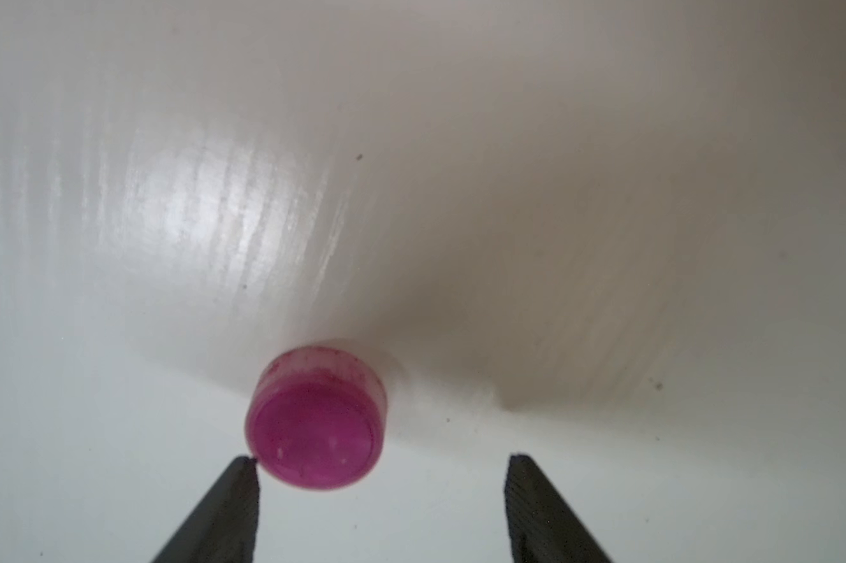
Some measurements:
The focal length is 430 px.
teleop check: sideways distance from claw to the paint jar in cm? Answer in JSON. Count left as positive.

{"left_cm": 1.3}

How far ahead of the fingertips is the paint jar, measured along the gripper's pointing direction in cm? Answer in JSON.

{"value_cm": 0.7}

Homework: given the wrist camera view, must the robot's hand move up or down to point directly at the paint jar? Answer in JSON.

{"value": "up"}

